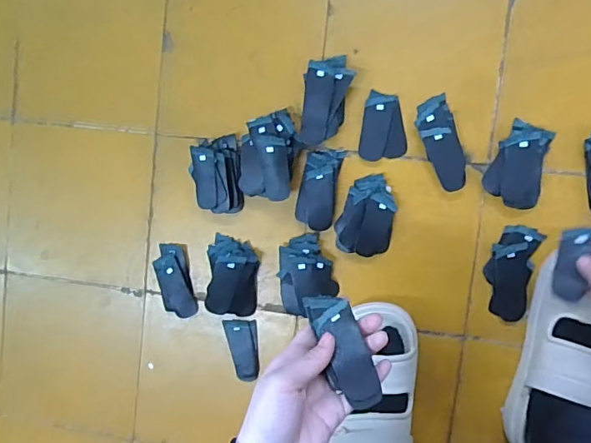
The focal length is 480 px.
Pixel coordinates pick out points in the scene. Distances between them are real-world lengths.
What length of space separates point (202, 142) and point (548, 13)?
40.9 cm

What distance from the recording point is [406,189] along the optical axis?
549 mm

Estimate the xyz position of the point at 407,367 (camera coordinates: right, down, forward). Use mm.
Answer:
(118, 154, 502)

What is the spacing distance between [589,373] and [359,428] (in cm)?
23.0

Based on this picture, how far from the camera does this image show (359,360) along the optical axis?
0.37 metres

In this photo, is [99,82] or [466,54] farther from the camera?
[99,82]

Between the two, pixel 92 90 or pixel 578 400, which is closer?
pixel 578 400

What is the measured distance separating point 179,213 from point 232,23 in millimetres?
235

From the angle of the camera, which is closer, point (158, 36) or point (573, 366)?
point (573, 366)

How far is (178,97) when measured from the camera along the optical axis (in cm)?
58.1

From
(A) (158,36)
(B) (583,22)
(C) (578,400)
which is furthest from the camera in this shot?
(A) (158,36)

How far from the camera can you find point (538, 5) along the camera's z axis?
0.51 meters

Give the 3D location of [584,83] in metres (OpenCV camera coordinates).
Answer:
(0.313, -0.149, 0.510)

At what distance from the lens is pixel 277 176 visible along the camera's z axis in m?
0.54

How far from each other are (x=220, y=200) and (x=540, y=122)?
14.57 inches

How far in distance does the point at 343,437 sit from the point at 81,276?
38.3cm

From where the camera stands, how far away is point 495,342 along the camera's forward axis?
54.2 centimetres

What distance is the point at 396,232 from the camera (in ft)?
1.82

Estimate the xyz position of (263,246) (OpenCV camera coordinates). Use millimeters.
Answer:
(-38, 30, 586)

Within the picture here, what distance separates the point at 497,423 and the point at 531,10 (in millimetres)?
463

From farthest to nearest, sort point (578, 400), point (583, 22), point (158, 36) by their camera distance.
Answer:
1. point (158, 36)
2. point (583, 22)
3. point (578, 400)

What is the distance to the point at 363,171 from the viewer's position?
1.820 feet

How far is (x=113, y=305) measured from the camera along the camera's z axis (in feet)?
2.01
